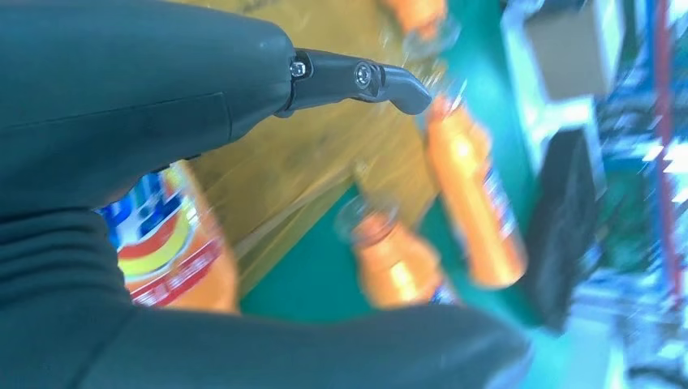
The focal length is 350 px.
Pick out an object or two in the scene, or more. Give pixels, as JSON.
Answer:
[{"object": "labelled bottle", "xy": [175, 256]}]

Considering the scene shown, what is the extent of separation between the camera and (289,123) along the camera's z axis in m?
0.300

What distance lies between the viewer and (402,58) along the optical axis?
418 mm

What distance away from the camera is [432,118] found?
17.26 inches
